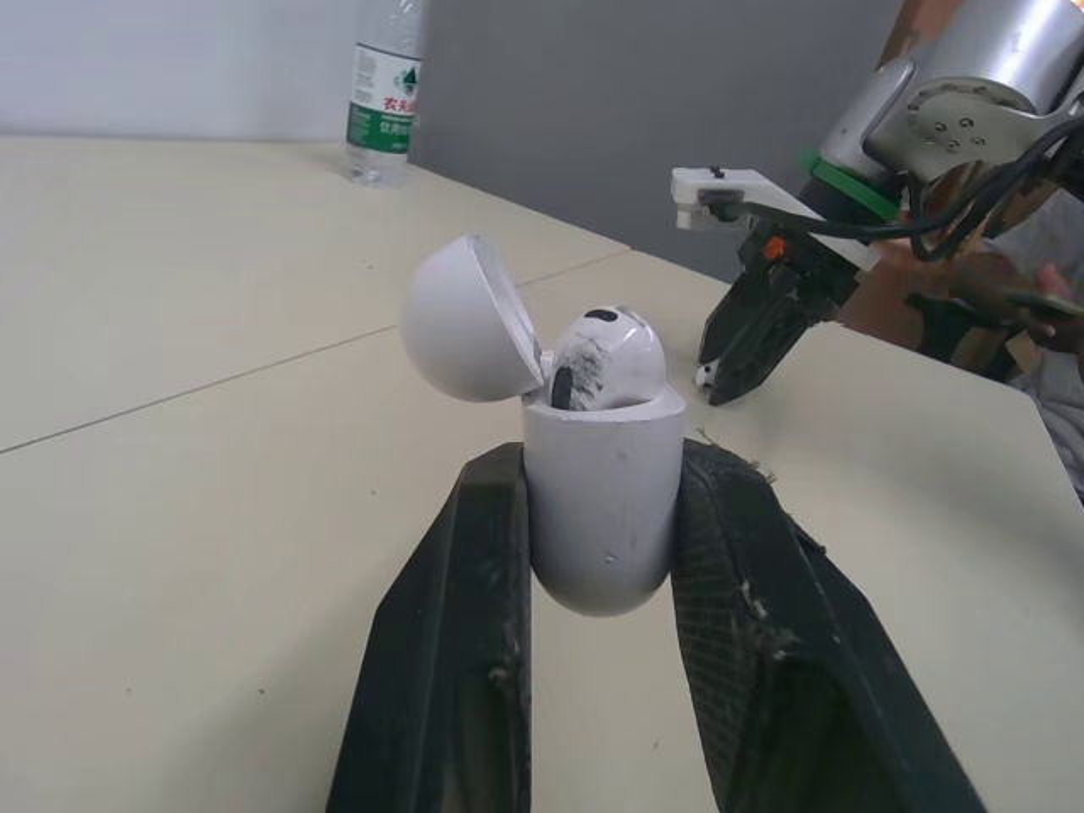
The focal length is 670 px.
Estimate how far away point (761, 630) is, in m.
0.061
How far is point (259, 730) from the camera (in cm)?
16.0
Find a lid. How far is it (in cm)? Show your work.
Position in the image: (464, 322)
Endpoints: (429, 258), (500, 399)
Apparent span = √((500 - 429)² + (399 - 258)²) = 158 px
Real span ≈ 1.9 cm
Depth = focal length · real span / apparent span = 670 · 1.9 / 158 = 8.1 cm
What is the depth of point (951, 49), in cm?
29.3
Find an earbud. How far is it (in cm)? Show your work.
Position in the image: (607, 356)
Endpoints: (553, 359), (664, 359)
Apparent span = 664 - 553 = 111 px
Real span ≈ 1.4 cm
Depth = focal length · real span / apparent span = 670 · 1.4 / 111 = 8.5 cm
